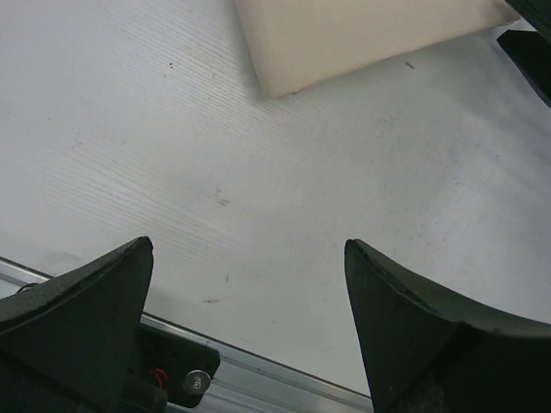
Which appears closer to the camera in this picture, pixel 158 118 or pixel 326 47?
pixel 326 47

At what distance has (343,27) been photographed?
29.1 centimetres

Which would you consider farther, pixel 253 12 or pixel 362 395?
pixel 362 395

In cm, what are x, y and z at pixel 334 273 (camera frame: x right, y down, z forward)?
(6.3, 7.3, 41.4)

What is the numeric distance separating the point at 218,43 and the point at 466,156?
11.14 inches

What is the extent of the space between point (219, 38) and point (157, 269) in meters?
0.227

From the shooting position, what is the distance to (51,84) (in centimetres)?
32.1

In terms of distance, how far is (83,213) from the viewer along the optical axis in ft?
1.148

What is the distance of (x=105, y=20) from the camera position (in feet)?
1.047

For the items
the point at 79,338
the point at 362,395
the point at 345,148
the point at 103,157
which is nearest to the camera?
the point at 79,338

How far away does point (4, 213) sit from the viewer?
1.101 ft

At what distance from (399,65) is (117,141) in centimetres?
28.1

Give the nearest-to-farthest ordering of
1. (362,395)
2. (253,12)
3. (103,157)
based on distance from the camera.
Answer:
(253,12) → (103,157) → (362,395)

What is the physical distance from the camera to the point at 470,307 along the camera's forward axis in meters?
0.083

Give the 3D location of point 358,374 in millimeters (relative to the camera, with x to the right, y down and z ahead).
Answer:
(97, 197, 450)

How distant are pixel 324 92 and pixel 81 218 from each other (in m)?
0.261

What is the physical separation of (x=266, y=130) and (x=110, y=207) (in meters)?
0.165

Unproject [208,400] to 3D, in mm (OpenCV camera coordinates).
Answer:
(-75, 215, 419)

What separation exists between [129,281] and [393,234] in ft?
1.128

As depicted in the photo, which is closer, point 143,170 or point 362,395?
point 143,170

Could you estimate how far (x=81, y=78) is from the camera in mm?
325

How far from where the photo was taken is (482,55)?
0.394m

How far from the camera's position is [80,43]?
0.319 meters
